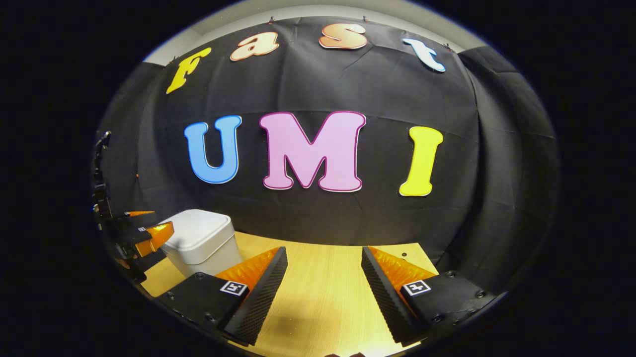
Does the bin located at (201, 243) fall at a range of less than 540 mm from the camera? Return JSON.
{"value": true}
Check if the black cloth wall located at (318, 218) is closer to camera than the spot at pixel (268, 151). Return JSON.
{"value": false}
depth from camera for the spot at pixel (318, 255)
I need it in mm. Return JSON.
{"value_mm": 613}
